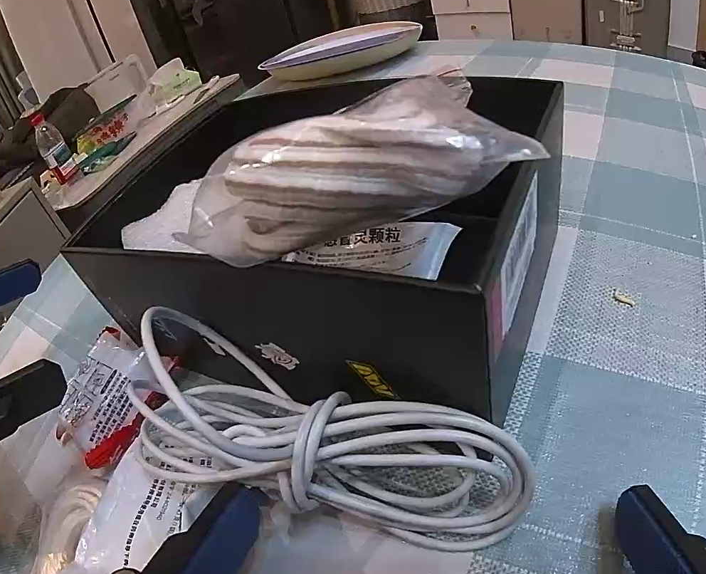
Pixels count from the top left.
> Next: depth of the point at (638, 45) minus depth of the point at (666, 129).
41.3 inches behind.
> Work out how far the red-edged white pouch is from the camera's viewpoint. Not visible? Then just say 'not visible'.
I'd estimate 6.3 inches.
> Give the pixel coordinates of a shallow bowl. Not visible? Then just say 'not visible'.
(345, 50)
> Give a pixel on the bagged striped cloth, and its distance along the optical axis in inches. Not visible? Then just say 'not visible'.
(345, 175), 3.2 inches
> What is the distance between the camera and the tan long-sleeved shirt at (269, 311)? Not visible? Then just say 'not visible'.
not visible
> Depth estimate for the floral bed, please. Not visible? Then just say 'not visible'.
not visible
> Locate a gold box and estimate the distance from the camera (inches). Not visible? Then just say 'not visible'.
not visible
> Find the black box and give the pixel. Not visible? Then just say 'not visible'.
(302, 303)
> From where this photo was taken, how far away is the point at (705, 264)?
The point at (705, 264) sits about 5.9 inches away.
